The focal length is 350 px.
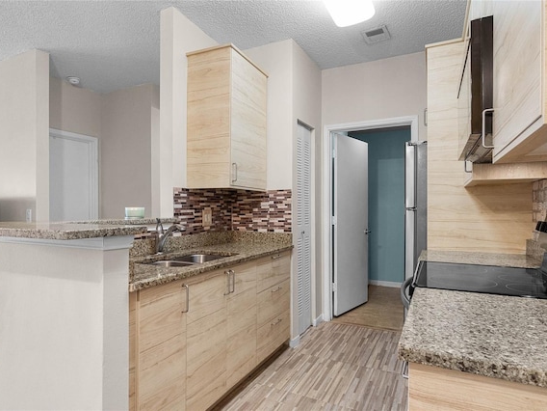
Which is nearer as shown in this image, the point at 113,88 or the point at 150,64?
the point at 150,64

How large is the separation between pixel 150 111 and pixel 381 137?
3.17m

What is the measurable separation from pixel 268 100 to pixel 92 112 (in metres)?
2.60

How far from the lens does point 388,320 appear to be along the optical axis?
3.62 metres

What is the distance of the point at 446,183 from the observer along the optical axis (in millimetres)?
2333

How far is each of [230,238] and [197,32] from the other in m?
1.72

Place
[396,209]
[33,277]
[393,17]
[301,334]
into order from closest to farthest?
[33,277] < [393,17] < [301,334] < [396,209]

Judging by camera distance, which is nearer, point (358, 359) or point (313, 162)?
point (358, 359)

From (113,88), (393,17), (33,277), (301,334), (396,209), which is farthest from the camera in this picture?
(396,209)

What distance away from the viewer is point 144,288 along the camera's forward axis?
1451 millimetres

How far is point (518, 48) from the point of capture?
2.71 feet

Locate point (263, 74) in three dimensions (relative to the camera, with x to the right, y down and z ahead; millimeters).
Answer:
(-87, -1105, 2981)

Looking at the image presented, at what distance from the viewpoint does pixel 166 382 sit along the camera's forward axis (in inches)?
62.8

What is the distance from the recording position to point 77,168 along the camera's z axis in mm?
4309

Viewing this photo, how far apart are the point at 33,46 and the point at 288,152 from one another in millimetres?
2498

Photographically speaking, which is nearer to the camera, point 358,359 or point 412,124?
point 358,359

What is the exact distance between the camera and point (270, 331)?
261 cm

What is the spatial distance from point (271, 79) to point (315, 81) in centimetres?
63

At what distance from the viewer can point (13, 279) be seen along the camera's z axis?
4.91ft

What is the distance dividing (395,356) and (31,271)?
258 cm

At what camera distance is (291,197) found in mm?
3009

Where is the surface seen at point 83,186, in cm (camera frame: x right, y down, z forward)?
(-241, -24, 440)

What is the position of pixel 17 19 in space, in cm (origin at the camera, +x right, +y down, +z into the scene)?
(-195, -141, 263)
